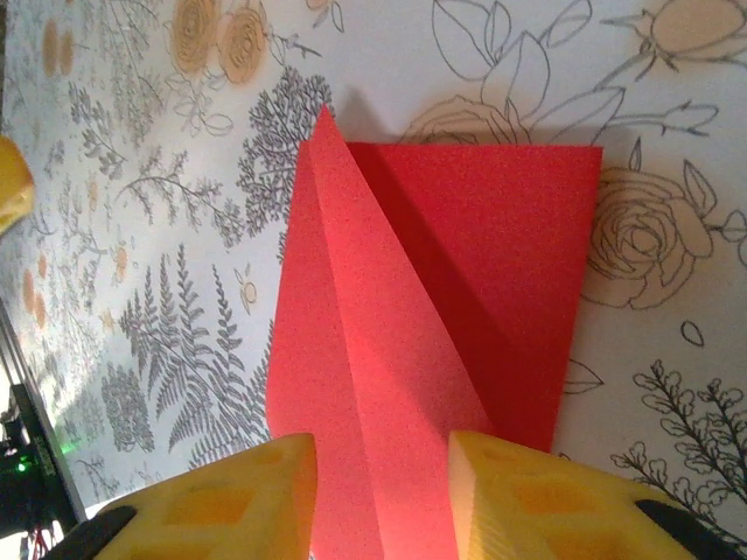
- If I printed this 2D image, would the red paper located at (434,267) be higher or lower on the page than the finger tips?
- Higher.
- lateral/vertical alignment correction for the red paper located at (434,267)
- 0.013 m right, then 0.028 m up.
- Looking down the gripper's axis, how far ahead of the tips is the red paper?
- About 0.030 m.
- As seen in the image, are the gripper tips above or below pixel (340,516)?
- Above.
